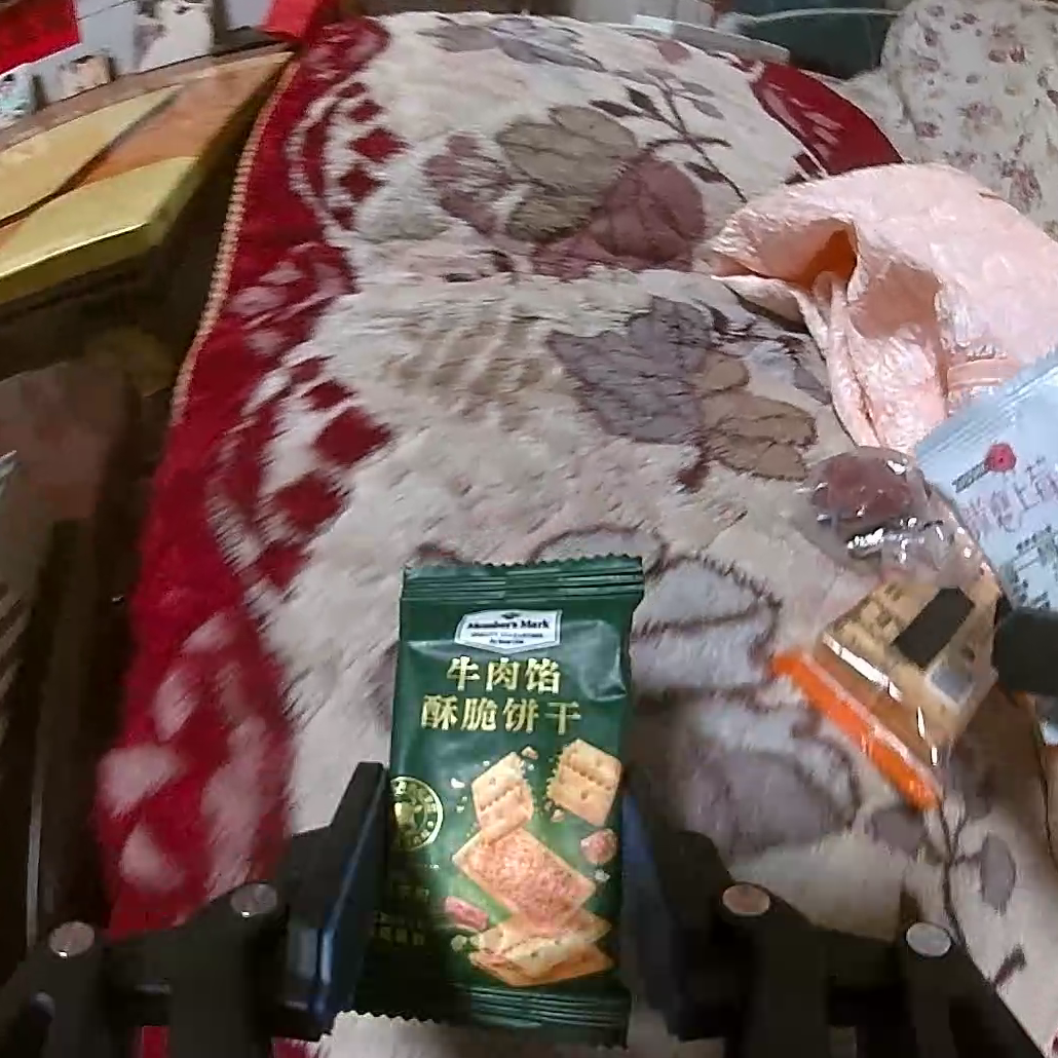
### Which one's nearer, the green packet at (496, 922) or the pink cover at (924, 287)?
green packet

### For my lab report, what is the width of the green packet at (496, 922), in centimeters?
4.2

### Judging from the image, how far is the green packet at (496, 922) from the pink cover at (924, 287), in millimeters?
298

